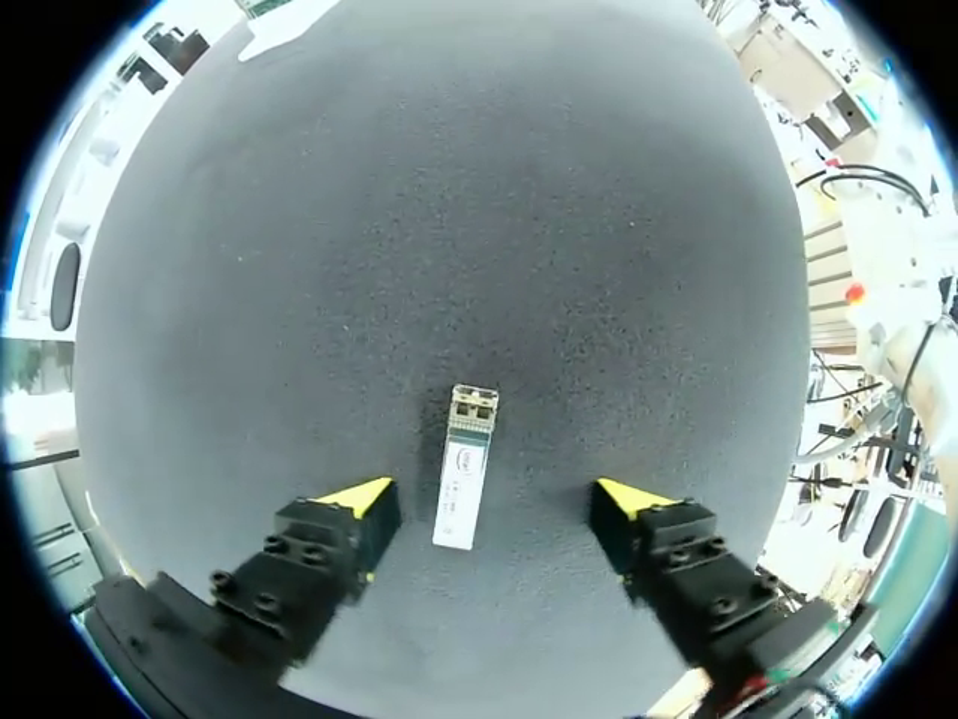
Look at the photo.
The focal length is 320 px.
[request] Tell me the distance from the camera to the slim metal optical module @ 463,486. In inches, please. No need to be exact. Number only.
[reply] 4
